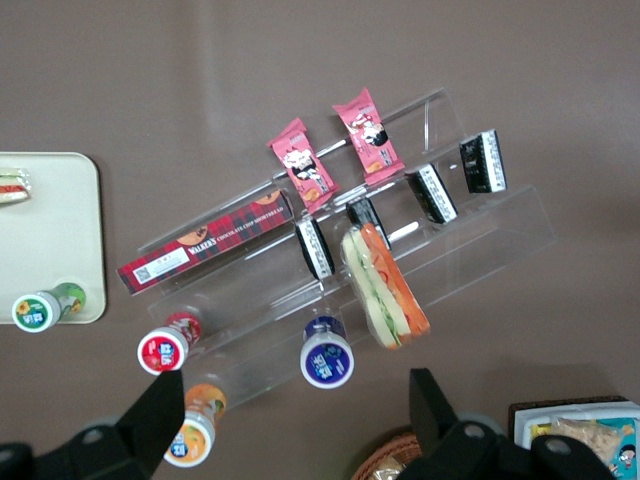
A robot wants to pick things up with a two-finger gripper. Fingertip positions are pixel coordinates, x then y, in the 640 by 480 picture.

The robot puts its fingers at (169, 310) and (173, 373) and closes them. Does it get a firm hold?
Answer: Yes

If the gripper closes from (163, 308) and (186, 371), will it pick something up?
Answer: Yes

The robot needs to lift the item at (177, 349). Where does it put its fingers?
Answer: [[147, 322], [194, 363]]

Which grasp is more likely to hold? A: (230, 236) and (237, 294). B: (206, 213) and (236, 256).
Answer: B

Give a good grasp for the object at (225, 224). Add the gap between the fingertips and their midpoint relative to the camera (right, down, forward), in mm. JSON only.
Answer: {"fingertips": [[199, 220], [221, 261]], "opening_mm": 63, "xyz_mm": [-155, 0, 525]}

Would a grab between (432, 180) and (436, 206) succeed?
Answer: No

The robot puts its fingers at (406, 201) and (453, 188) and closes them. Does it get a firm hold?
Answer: Yes

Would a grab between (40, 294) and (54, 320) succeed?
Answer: No

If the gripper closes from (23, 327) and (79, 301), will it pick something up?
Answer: Yes

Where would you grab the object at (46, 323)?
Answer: [[35, 284], [59, 330]]

